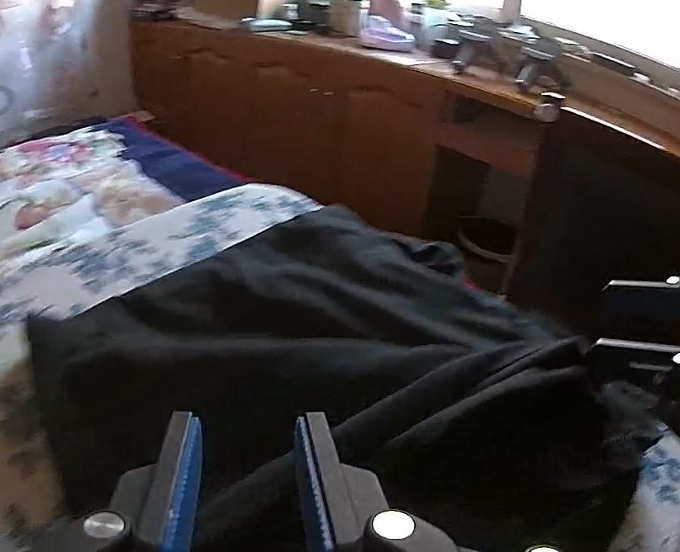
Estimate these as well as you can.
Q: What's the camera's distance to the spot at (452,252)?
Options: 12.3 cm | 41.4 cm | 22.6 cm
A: 41.4 cm
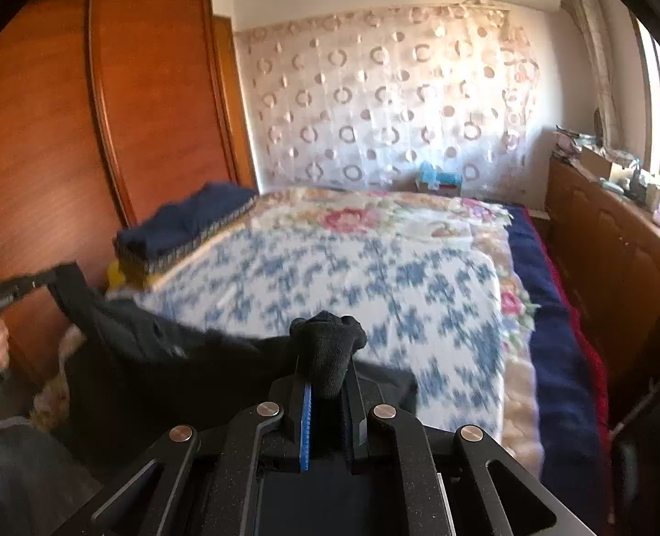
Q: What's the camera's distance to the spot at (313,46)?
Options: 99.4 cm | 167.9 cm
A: 167.9 cm
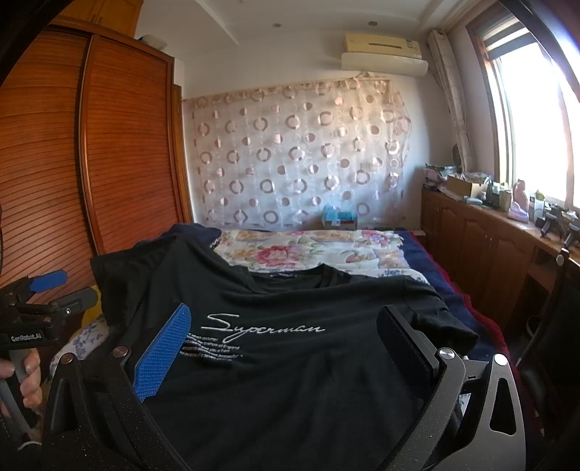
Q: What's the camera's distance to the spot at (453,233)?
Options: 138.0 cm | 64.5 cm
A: 138.0 cm
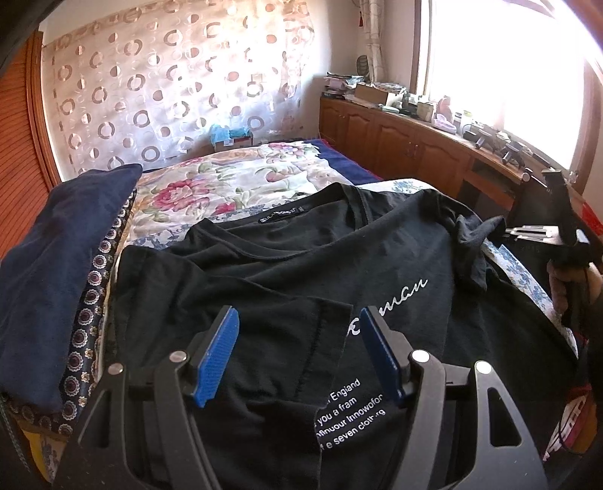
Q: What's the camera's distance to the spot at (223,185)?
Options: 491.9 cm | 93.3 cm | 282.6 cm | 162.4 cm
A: 93.3 cm
